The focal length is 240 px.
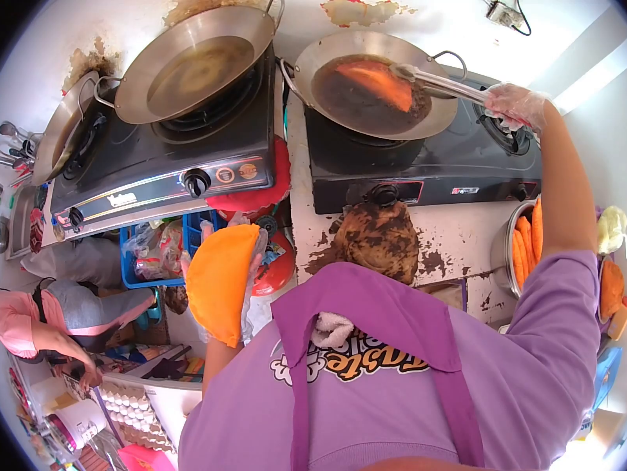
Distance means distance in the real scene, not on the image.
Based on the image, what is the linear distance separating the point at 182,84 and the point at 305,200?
14.65 inches

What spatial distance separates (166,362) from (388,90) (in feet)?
4.637

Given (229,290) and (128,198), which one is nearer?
(229,290)

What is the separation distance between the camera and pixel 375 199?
0.472 meters

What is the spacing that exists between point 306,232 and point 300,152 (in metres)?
0.193

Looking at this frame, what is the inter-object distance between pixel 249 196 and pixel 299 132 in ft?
0.722

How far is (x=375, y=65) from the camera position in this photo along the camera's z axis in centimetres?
42.0

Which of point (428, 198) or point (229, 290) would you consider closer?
point (229, 290)

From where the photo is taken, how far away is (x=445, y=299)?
2.395ft

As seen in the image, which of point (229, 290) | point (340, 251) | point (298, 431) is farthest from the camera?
point (340, 251)

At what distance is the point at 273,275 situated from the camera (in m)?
0.901

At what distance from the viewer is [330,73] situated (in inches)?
16.20

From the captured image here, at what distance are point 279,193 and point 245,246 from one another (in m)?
0.147

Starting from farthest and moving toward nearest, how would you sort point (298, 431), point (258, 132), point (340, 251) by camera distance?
point (340, 251) → point (258, 132) → point (298, 431)

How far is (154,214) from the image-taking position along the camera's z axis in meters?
0.462

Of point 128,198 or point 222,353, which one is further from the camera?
point 128,198

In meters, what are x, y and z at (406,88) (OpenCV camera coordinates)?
(0.189, -0.311, 0.409)

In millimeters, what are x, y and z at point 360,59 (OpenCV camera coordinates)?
(98, -395, 424)

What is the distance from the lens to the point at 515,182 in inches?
18.10

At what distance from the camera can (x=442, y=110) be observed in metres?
0.378

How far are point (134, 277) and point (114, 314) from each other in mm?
308

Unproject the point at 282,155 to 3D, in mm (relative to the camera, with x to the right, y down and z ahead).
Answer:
(-65, -161, 466)

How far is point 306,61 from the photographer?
375mm
